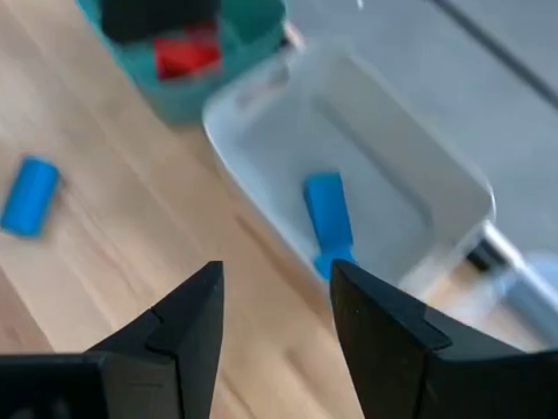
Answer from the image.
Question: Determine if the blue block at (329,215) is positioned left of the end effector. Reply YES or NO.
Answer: NO

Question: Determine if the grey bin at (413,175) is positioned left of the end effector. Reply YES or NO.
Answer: NO

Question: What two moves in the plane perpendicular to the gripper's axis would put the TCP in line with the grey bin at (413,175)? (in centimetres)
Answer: right 13.5 cm, then down 3.1 cm

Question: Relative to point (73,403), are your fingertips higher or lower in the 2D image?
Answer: higher

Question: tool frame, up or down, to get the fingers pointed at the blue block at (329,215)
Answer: down

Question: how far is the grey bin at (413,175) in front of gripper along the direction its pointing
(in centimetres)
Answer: 22.4 cm

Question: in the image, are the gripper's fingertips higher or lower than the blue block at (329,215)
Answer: lower

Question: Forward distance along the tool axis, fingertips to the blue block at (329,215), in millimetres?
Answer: 207 mm

